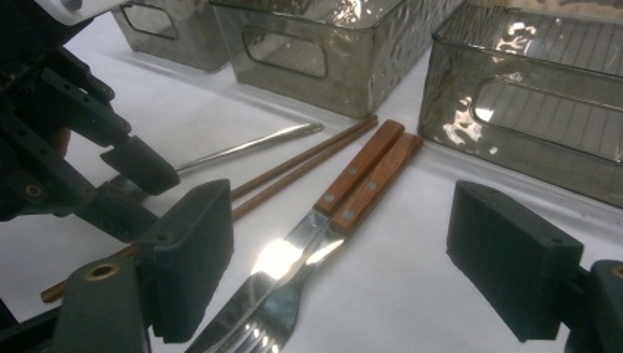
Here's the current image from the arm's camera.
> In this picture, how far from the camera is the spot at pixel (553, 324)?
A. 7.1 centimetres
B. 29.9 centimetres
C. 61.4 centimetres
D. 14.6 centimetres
A.
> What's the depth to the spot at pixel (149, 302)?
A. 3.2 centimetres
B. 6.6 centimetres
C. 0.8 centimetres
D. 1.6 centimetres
B.
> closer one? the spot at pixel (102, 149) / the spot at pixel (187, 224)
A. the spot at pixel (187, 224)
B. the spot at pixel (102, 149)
A.
